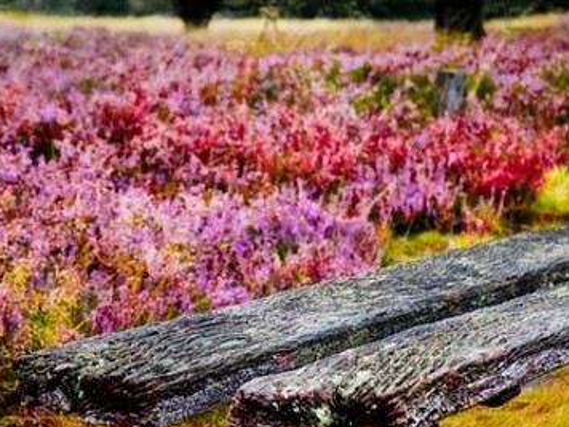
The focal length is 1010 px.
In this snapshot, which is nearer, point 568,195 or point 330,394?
point 330,394

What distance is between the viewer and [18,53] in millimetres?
10479

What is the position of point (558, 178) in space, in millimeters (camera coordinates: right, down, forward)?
(1703, -218, 6248)

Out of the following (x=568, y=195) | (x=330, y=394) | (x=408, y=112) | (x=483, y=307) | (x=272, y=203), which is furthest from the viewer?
(x=408, y=112)

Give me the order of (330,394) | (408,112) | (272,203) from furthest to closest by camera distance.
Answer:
1. (408,112)
2. (272,203)
3. (330,394)

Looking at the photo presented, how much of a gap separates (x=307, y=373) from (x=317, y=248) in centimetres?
252

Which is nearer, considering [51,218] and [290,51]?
[51,218]

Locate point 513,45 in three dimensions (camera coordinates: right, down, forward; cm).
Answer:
(257, -188, 1125)

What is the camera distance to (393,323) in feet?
7.04

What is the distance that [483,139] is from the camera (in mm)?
6750

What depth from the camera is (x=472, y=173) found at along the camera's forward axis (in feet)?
19.3

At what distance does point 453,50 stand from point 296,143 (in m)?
4.80

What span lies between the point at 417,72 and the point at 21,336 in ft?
22.6

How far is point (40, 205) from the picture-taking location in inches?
156

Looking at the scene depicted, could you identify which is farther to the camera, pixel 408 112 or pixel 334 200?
pixel 408 112

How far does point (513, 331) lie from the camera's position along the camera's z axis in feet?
6.11

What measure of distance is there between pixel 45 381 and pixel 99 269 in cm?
188

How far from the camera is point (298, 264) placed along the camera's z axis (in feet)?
13.1

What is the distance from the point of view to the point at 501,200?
17.9ft

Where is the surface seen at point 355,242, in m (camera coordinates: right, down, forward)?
(0.33, 0.13, 4.67)

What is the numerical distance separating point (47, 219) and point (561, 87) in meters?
6.00

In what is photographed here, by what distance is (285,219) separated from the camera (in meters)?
4.53

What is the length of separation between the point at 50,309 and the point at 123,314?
238 mm
